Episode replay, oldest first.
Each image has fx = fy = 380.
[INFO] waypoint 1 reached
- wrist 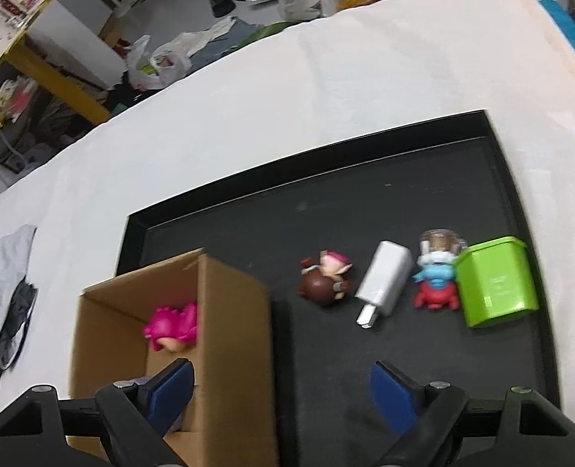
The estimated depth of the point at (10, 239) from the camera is 0.653 m.
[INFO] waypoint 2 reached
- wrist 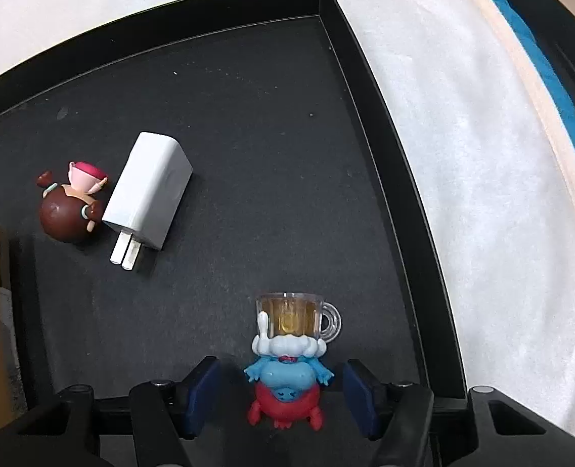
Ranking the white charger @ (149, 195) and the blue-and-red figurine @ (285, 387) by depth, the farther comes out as the white charger.
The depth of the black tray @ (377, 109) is 0.174 m.
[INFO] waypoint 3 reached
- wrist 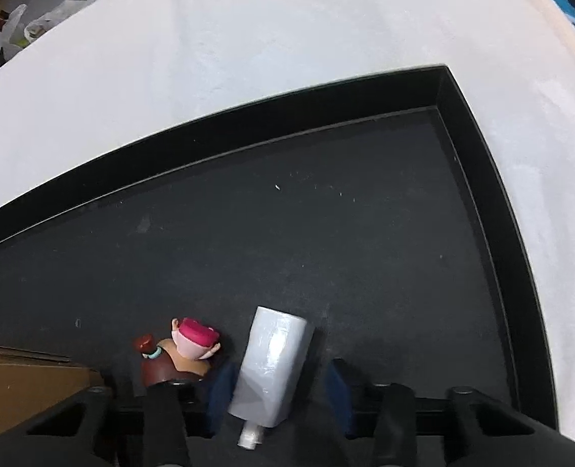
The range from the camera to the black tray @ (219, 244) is 0.201 m.
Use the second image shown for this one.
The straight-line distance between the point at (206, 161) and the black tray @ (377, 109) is 0.092 m.
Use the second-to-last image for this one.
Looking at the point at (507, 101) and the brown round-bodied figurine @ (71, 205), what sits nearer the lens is the brown round-bodied figurine @ (71, 205).
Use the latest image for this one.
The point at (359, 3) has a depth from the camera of 0.239 m.
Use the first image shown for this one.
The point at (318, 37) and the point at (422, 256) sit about 0.345 m from each other.
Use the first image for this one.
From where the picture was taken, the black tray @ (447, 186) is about 0.300 m away.
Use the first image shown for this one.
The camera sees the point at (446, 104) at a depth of 0.332 m.
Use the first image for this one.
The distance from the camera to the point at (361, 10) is 0.451 m.
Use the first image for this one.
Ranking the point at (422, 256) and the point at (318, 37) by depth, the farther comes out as the point at (318, 37).
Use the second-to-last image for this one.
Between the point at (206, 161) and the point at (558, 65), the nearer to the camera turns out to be the point at (206, 161).
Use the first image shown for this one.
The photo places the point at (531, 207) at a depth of 0.258 m.
